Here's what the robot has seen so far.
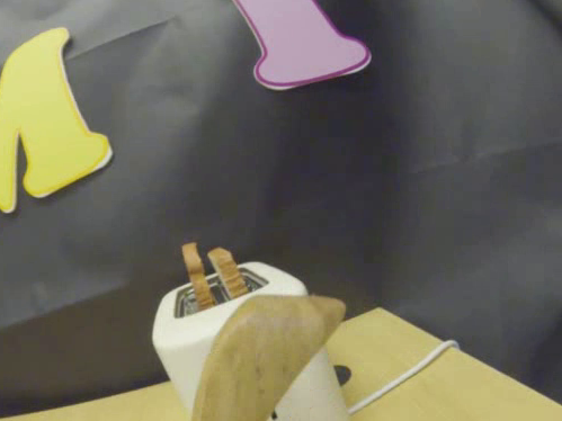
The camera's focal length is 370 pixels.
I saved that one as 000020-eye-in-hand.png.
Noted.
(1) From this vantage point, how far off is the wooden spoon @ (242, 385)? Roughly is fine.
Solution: 3 inches
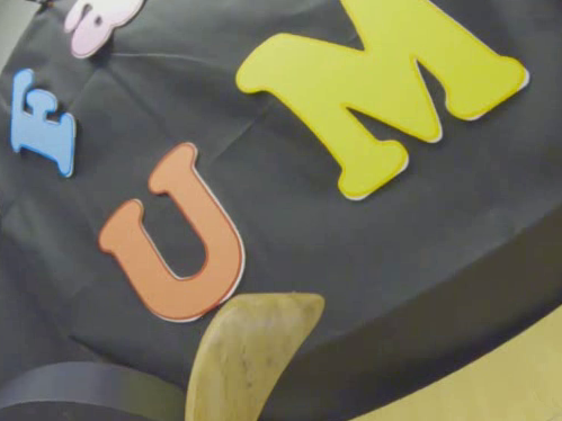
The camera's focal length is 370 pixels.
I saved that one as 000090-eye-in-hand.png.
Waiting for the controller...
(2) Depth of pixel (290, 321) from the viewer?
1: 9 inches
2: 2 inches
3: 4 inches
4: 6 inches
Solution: 3
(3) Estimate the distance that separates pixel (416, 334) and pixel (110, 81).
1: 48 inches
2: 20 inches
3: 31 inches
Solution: 3
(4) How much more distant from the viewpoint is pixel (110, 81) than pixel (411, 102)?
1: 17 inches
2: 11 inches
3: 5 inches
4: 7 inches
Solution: 4
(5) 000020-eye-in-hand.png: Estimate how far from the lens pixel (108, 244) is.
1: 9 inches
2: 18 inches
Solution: 2
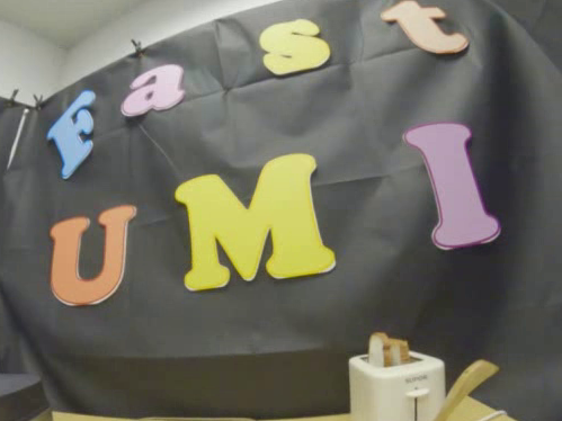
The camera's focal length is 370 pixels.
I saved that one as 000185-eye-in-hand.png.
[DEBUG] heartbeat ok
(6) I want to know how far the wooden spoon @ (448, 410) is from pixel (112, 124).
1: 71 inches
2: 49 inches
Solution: 2
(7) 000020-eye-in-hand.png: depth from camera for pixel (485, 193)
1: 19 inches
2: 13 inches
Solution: 1
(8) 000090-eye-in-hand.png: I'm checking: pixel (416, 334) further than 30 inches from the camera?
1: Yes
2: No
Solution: 2
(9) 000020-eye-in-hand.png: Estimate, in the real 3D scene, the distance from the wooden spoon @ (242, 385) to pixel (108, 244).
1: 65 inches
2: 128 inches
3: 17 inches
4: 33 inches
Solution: 3
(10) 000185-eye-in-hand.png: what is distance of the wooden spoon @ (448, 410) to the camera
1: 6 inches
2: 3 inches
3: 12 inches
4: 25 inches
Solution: 3
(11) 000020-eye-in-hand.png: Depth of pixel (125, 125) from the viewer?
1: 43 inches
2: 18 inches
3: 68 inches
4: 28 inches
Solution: 2
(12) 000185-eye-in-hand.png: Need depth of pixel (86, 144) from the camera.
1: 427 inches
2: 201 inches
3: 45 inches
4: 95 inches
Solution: 3
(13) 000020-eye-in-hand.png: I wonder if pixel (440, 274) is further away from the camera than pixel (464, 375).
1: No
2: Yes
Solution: 2
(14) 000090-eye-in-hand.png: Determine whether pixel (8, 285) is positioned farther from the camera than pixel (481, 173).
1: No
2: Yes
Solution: 2
